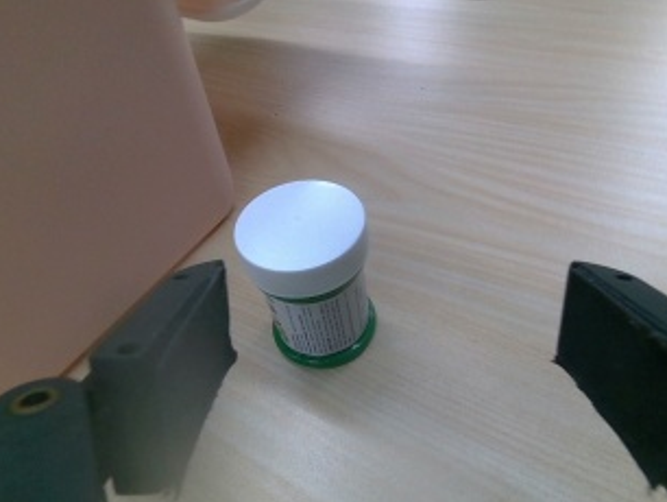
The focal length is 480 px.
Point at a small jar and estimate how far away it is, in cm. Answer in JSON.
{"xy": [299, 230], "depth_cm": 13.9}
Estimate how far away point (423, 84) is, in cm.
29.8
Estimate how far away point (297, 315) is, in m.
0.145
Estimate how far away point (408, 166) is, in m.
0.243
